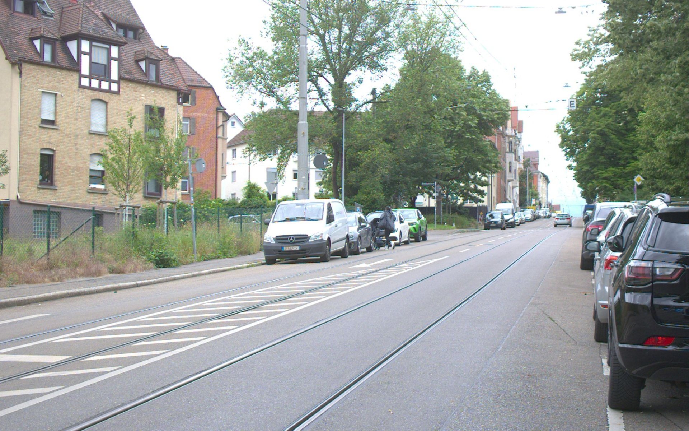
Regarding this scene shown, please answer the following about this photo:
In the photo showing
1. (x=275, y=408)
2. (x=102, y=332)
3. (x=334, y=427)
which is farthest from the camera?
(x=102, y=332)

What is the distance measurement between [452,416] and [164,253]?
23.5 metres

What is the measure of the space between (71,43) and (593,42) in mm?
40374

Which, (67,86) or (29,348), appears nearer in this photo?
(29,348)

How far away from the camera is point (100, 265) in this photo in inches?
1076

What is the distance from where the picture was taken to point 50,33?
64410 millimetres

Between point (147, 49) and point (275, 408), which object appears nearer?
point (275, 408)

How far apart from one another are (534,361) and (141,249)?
19.6m

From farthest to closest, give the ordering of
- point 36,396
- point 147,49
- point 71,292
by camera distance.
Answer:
point 147,49, point 71,292, point 36,396

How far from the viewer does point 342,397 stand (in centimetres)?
974

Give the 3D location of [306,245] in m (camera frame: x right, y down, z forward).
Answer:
(-1.01, 0.99, 35.23)

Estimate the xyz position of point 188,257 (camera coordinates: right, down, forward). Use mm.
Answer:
(-4032, 1208, 32371)

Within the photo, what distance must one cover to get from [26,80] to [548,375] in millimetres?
54898

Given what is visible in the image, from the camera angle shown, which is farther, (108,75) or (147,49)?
(147,49)

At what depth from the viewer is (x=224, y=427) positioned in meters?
8.48

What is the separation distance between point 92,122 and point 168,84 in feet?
20.2

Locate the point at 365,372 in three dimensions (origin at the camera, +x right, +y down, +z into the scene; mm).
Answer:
(206, 1441, 11082)

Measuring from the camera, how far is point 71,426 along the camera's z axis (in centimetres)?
850

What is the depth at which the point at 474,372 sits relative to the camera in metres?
11.1

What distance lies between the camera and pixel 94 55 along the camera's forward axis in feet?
216

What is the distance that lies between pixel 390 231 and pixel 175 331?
1201 inches

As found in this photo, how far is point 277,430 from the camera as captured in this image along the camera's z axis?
8267 millimetres

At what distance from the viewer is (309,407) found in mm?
9301
